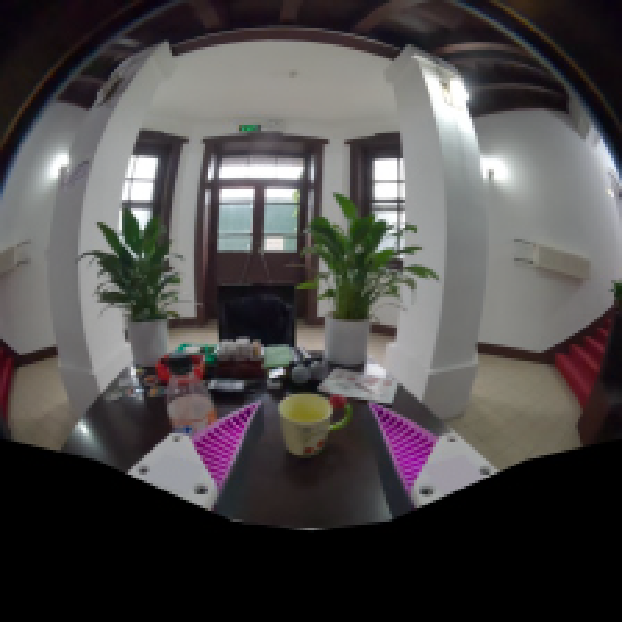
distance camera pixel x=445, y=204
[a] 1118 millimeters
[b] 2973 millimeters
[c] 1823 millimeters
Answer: [a] 1118 millimeters
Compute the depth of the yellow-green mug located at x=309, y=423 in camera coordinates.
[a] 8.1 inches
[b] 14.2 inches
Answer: [b] 14.2 inches
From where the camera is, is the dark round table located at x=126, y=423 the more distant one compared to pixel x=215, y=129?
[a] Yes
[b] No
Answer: [b] No
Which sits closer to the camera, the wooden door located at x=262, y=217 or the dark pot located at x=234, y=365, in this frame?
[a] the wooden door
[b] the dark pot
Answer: [b] the dark pot
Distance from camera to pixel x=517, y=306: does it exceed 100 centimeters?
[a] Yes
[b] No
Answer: [a] Yes
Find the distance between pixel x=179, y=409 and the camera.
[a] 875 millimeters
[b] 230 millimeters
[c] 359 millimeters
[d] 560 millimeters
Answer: [b] 230 millimeters
